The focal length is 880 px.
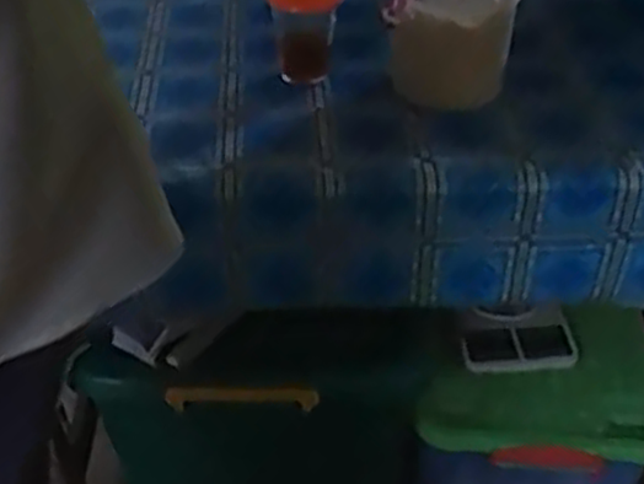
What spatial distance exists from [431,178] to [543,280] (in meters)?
0.161

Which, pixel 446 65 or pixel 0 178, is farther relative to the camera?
pixel 446 65

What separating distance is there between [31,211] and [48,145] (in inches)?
0.78

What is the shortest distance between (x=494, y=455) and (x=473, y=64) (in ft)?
1.626

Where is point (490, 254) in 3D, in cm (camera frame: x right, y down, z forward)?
(16.7, 1.3, 88.3)

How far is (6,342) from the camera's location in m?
0.249

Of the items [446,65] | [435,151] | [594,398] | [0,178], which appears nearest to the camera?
[0,178]

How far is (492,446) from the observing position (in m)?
1.100

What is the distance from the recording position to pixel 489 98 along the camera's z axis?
0.910m

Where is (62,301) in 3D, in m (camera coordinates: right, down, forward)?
(-0.074, 0.017, 0.250)

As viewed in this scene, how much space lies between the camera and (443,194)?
0.820m

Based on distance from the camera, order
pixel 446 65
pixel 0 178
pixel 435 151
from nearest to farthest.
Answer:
1. pixel 0 178
2. pixel 435 151
3. pixel 446 65

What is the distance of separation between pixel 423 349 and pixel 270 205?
0.274m

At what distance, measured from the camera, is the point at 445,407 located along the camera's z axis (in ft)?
3.783

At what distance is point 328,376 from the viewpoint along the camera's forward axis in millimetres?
1034

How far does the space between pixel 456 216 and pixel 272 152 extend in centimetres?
18.6

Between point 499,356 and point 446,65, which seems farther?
point 499,356

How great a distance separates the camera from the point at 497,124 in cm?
87.6

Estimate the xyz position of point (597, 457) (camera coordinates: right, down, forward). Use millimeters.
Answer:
(339, 265, 1089)

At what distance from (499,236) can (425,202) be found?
8.7cm

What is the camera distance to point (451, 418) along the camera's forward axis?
113.9cm

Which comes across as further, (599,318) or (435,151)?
(599,318)

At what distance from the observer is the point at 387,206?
0.842 meters
